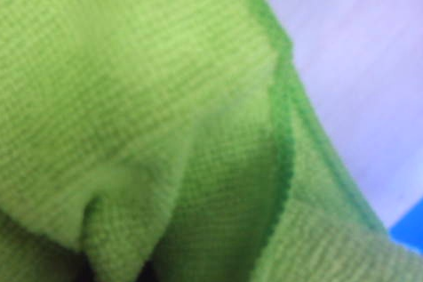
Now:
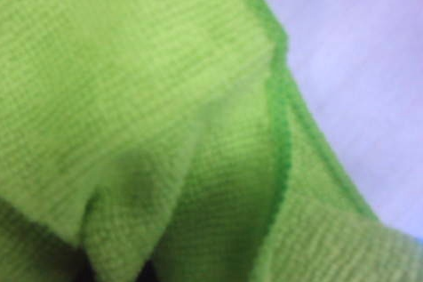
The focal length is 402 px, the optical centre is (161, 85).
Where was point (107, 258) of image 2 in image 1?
moved
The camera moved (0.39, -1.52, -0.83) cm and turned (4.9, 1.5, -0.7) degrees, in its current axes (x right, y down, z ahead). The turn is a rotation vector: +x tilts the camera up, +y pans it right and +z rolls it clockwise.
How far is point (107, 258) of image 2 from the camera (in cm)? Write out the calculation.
In image 1: it moved, so can't triangulate
Depth by eye ≈ 8.1 cm
